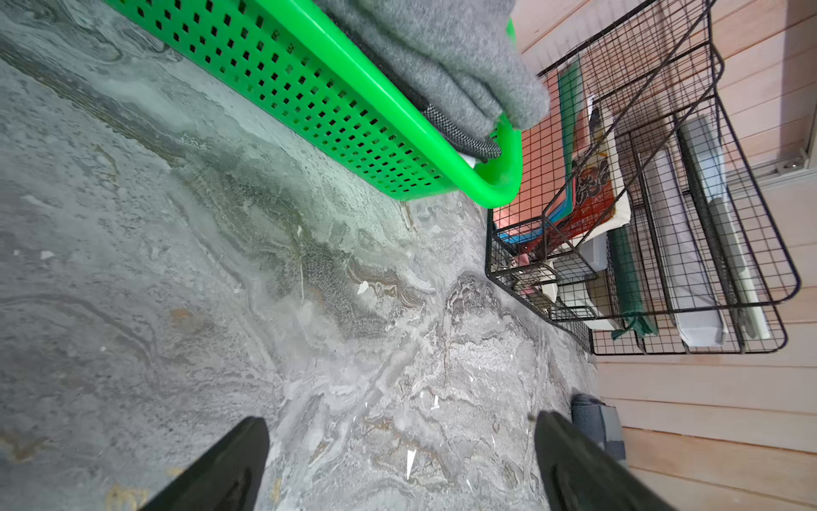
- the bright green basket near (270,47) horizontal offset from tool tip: Left 6.1 cm
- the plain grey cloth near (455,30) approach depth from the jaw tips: 11.6 cm
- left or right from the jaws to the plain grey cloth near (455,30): Right
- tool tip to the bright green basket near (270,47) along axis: 10.0 cm
